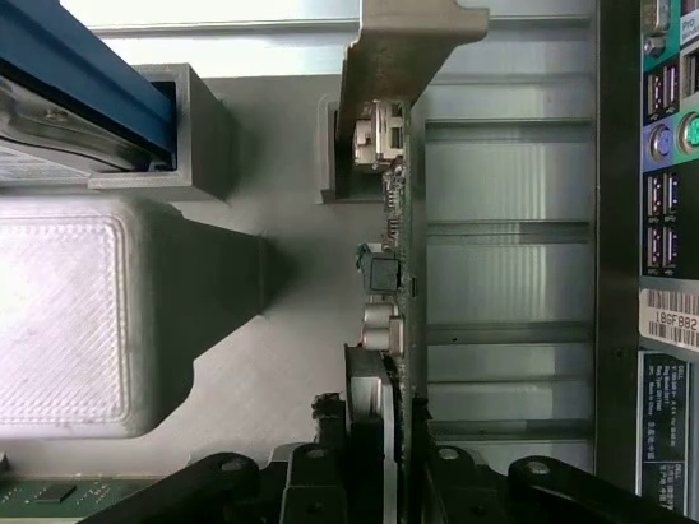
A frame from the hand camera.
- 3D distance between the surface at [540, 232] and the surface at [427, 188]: 4.7 centimetres
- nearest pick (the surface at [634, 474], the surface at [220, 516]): the surface at [220, 516]
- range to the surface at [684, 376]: 18.4 centimetres
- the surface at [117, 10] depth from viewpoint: 19.7 centimetres
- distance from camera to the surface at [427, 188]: 19.9 centimetres
